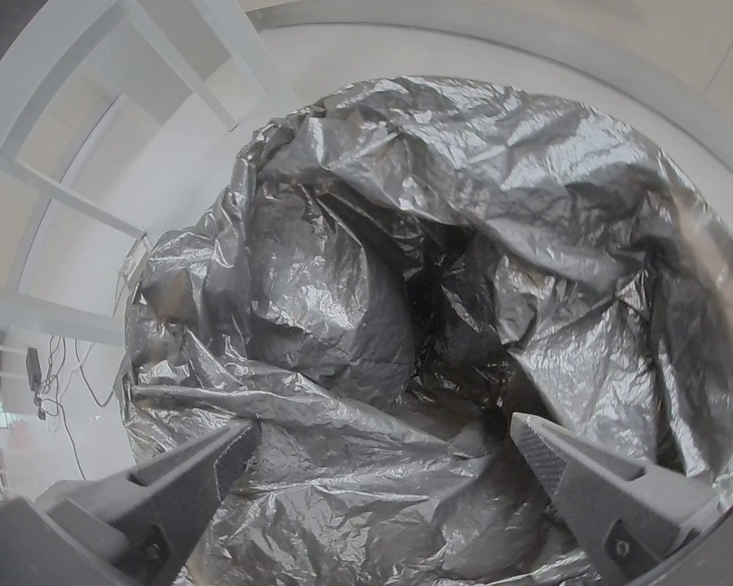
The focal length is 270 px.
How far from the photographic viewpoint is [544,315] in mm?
74

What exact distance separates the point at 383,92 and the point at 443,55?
0.561 metres

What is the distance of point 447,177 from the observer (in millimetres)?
66

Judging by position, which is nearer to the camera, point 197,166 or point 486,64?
point 486,64

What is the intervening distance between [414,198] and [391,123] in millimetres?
25

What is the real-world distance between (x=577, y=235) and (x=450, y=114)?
50mm

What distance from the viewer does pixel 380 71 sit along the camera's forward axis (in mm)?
446

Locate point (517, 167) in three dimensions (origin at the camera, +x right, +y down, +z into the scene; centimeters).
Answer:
(3.9, -3.2, 5.9)

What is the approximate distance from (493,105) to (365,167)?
0.139ft

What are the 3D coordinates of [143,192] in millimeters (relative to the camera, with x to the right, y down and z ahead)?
(-626, -276, 588)

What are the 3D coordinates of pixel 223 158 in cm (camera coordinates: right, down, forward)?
(-31.4, -29.0, 50.4)

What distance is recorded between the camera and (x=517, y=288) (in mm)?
74

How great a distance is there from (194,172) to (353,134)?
0.643 m

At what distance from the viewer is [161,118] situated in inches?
25.77

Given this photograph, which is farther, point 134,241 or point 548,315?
point 134,241

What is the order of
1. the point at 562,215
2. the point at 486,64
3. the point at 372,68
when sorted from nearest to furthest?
the point at 562,215 → the point at 486,64 → the point at 372,68

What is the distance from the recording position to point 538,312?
73mm

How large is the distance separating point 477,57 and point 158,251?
61.5 centimetres

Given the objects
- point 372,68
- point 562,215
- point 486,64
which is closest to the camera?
point 562,215

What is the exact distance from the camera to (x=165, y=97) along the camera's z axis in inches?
24.34

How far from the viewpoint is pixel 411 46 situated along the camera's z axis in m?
0.446

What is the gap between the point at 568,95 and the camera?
12.50 inches

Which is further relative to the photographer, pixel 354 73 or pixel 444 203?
pixel 354 73
